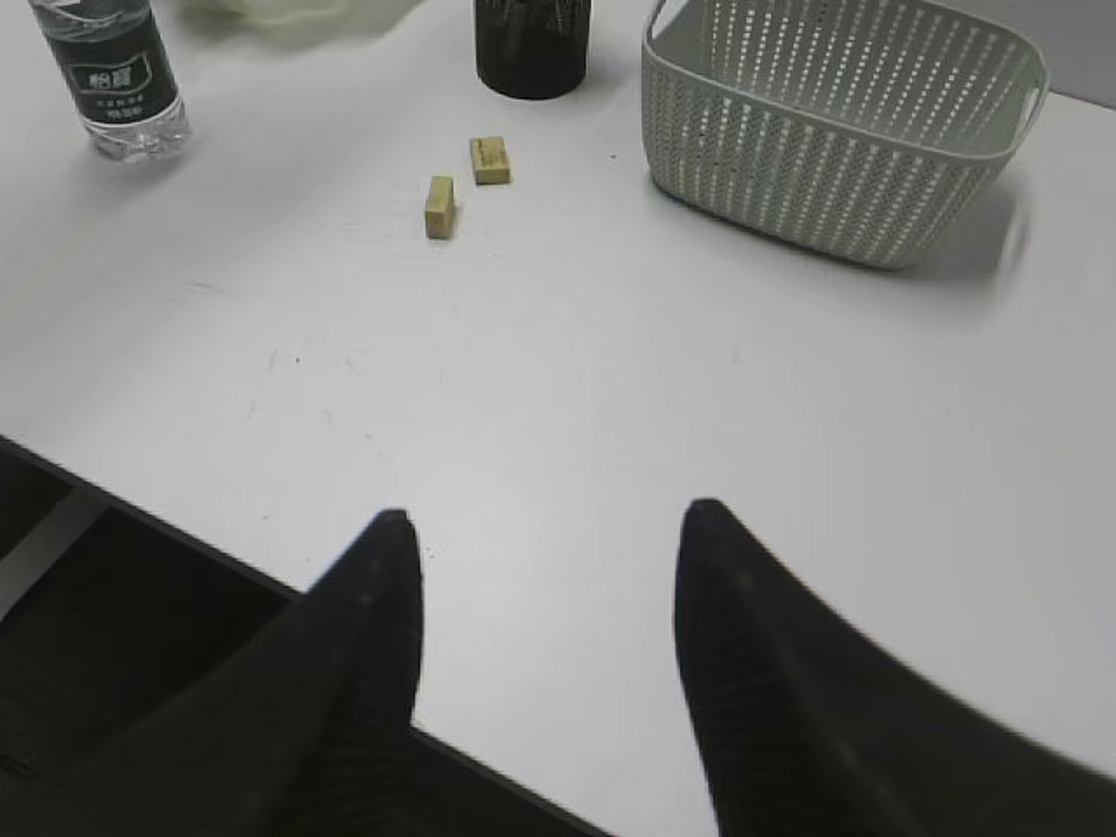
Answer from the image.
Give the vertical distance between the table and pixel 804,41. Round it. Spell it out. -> five centimetres
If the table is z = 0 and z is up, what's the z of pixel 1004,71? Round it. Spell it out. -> seven centimetres
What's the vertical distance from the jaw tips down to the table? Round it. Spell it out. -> twenty-two centimetres
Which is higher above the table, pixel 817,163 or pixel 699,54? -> pixel 817,163
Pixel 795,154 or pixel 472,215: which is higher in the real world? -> pixel 795,154
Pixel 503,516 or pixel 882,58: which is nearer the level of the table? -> pixel 503,516
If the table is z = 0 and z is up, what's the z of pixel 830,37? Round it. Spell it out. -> five centimetres
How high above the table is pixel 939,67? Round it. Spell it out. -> six centimetres
